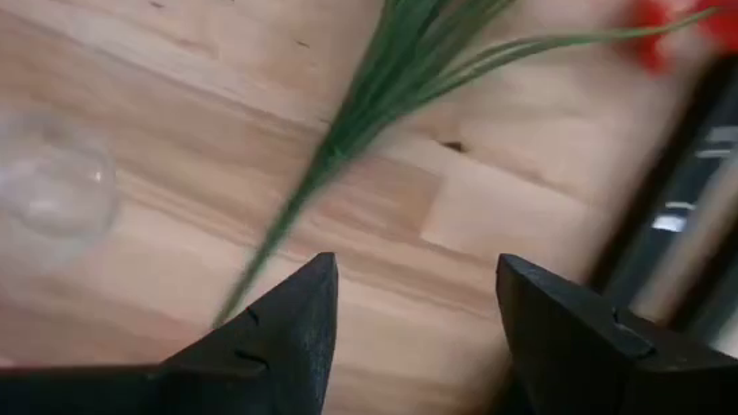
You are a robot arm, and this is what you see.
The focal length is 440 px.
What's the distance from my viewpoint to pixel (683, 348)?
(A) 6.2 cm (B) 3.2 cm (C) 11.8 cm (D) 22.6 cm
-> A
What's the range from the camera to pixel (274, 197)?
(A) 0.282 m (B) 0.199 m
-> B
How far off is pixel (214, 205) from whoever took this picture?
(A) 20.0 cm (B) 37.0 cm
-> A
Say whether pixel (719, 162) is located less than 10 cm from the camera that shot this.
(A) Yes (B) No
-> B
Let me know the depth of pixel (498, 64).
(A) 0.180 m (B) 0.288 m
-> A
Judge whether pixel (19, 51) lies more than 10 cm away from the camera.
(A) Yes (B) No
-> A
